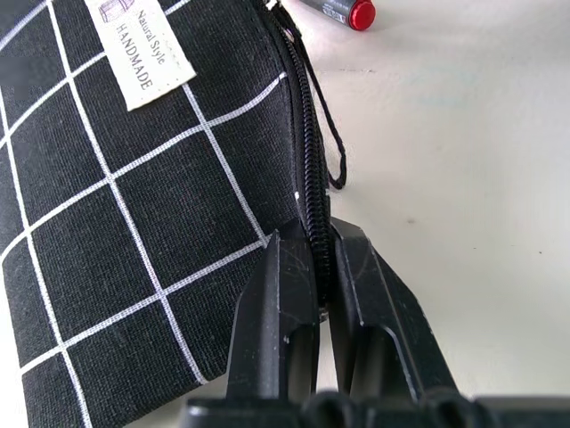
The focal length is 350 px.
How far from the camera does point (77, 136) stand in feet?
0.42

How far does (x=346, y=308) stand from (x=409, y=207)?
0.317 feet

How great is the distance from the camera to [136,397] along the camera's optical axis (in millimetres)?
105

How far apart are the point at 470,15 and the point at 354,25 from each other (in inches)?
2.65

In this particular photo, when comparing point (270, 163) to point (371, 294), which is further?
point (270, 163)

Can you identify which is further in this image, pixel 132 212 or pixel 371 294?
pixel 132 212

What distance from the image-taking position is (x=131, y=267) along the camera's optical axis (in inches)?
4.44

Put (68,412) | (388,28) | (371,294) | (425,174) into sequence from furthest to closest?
(388,28) → (425,174) → (68,412) → (371,294)

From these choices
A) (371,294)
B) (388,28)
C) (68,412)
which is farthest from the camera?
(388,28)

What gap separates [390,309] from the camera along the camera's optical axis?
0.06m

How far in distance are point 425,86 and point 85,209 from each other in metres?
0.17

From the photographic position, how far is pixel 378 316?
6.1 cm

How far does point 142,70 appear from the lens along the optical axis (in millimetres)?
126

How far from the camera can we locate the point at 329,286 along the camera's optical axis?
0.07 metres

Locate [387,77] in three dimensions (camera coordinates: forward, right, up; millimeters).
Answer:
(194, 56, 76)

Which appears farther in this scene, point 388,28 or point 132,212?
point 388,28

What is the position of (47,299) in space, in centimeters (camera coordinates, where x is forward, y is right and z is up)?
(12.0, -8.3, -3.0)

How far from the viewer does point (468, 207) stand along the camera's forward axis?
0.14 meters

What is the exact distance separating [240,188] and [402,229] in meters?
0.07

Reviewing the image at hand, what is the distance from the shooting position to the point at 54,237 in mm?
123

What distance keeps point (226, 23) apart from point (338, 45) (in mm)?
111

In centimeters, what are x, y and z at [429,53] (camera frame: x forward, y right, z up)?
(19.4, 8.0, 8.9)

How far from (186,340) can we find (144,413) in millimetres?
26
